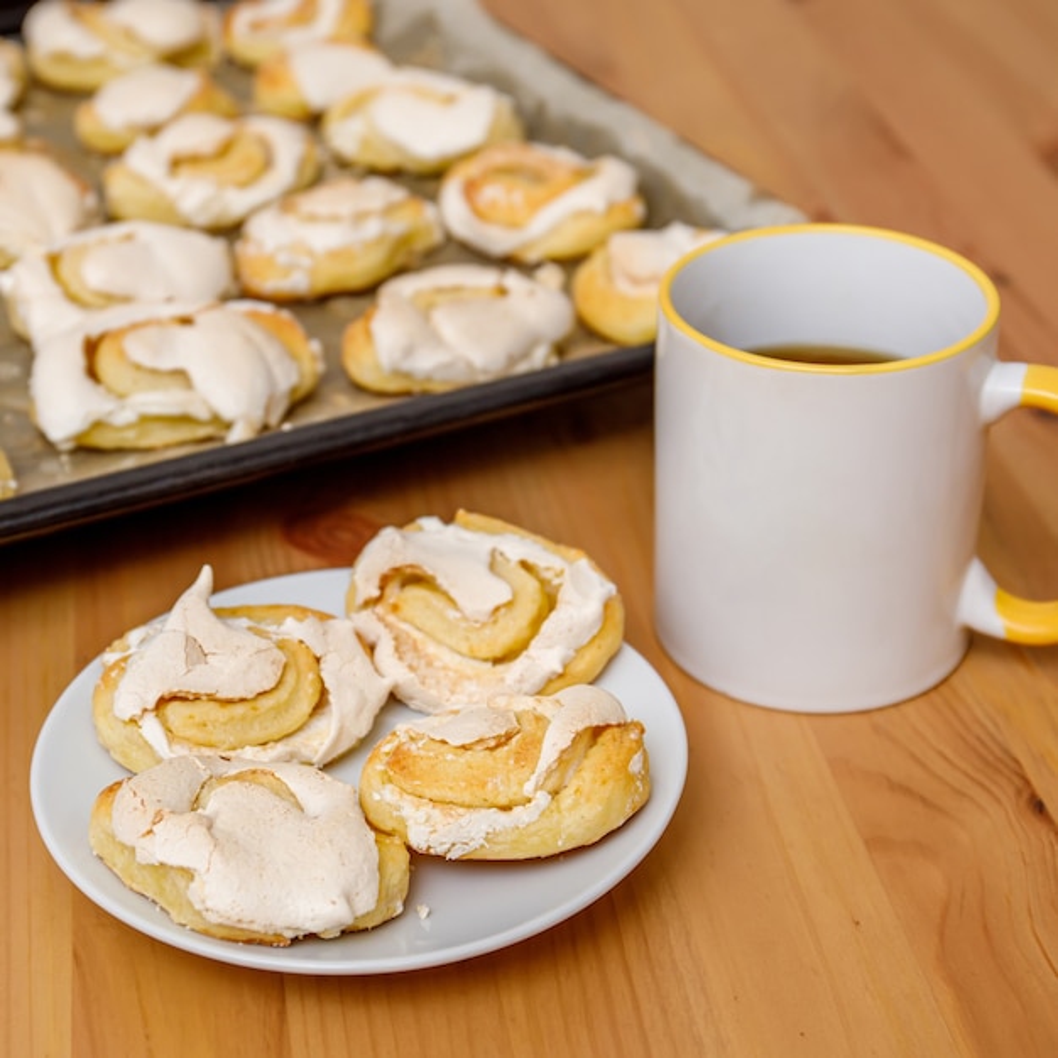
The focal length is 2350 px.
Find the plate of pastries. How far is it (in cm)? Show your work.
Position in the image: (365, 754)
Edges: (36, 815), (675, 703)
Size in the image = √((675 − 36)² + (815 − 703)²) = 649 px
Actual size ≈ 15.2 cm
Distance from the camera = focal length × actual size / size in the image = 2350 × 15.2 / 649 = 55.0 cm
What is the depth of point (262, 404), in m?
0.714
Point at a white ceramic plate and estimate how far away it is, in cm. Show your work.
Position in the image: (436, 884)
Edges: (36, 818), (649, 844)
Size in the image = √((649 − 36)² + (844 − 818)²) = 614 px
Actual size ≈ 14.1 cm
Distance from the camera = focal length × actual size / size in the image = 2350 × 14.1 / 614 = 54.0 cm
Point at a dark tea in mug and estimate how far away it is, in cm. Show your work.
Position in the image: (823, 354)
Edges: (746, 350), (898, 357)
Size in the image = √((898 − 746)² + (357 − 350)²) = 152 px
Actual size ≈ 4.1 cm
Distance from the camera = focal length × actual size / size in the image = 2350 × 4.1 / 152 = 63.4 cm
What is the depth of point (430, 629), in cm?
60.3
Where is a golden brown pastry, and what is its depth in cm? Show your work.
Position in the image: (250, 849)
Edges: (92, 815), (406, 883)
Size in the image = √((406 − 92)² + (883 − 815)²) = 321 px
Actual size ≈ 7.2 cm
Distance from the camera = focal length × actual size / size in the image = 2350 × 7.2 / 321 = 52.7 cm
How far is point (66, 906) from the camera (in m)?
0.568
